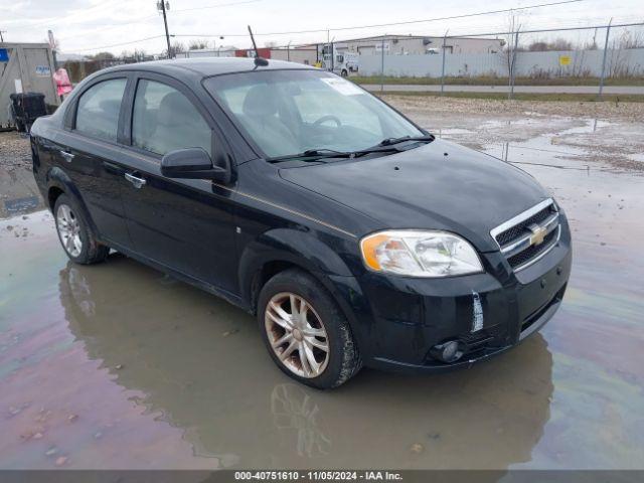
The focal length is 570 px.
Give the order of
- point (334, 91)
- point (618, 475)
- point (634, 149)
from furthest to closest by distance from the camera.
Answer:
point (634, 149)
point (334, 91)
point (618, 475)

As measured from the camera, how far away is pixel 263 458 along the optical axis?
272 centimetres

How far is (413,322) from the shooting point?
105 inches

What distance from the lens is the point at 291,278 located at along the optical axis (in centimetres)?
304

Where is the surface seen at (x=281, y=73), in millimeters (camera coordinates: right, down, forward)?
(-295, -1212, 4109)

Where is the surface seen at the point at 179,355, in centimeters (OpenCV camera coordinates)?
(-91, 73, 364)

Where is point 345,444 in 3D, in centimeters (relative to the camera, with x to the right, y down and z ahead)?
(12, 100, 279)

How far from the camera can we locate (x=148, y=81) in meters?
4.07

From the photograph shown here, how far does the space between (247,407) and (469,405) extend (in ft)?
3.95

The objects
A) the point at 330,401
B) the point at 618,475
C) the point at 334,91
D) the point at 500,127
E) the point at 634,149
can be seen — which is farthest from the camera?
the point at 500,127

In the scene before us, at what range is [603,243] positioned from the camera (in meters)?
5.26

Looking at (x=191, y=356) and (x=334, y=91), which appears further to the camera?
(x=334, y=91)

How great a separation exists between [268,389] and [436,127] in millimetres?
11319

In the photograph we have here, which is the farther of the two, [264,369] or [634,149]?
[634,149]

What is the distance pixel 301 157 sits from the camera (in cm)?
343

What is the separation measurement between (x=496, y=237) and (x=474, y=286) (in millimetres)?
311

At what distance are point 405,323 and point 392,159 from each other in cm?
125

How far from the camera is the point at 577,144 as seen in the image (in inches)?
416

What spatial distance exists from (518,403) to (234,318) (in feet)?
6.62

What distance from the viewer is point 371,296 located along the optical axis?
2723 millimetres

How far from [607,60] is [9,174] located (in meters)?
27.4

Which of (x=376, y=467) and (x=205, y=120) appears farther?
(x=205, y=120)

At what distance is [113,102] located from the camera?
14.5 feet
